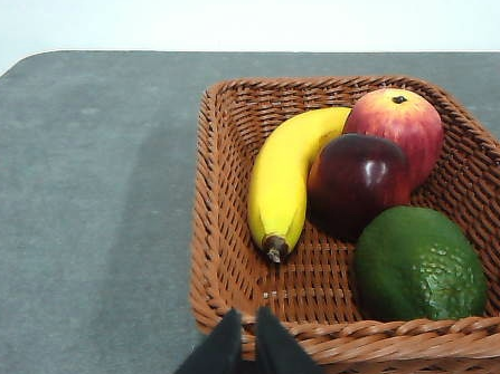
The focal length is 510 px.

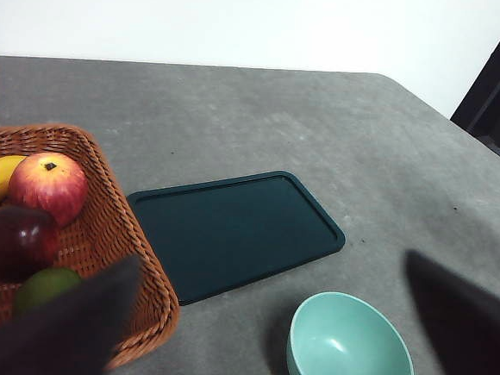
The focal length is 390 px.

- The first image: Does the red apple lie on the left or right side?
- right
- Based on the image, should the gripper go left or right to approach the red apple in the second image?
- left
